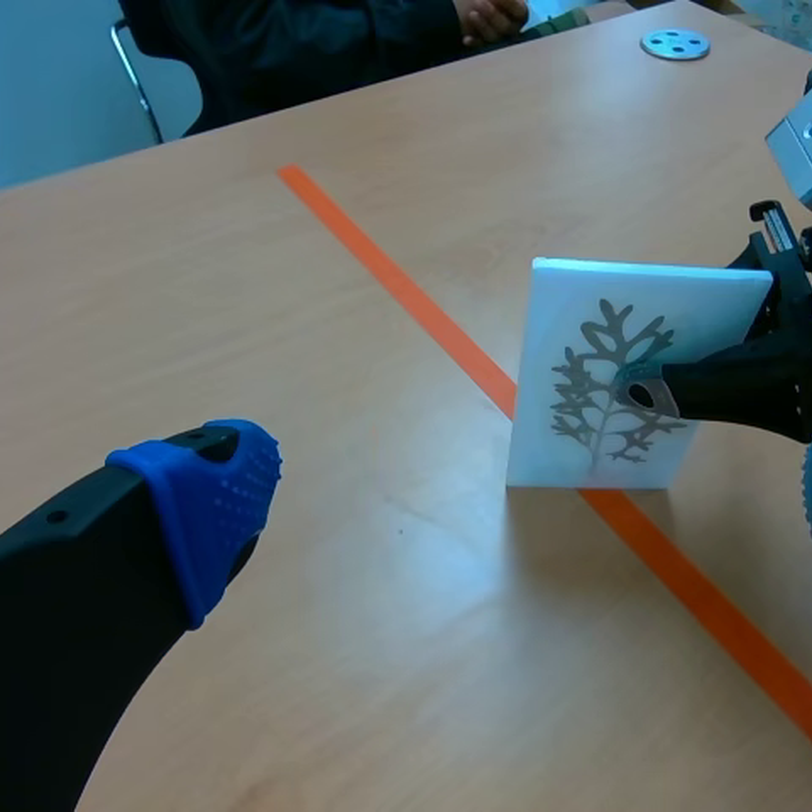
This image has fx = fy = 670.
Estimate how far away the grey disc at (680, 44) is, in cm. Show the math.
Physical size ≈ 7.2 cm
Edges: (641, 44), (709, 44)
Apparent size = 709 - 641 = 68 px
Distance from the camera = focal length * physical size / apparent size = 670 * 7.2 / 68 = 70.9 cm
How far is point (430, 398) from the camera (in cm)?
38.9
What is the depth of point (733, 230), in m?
0.496
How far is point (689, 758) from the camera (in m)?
0.273
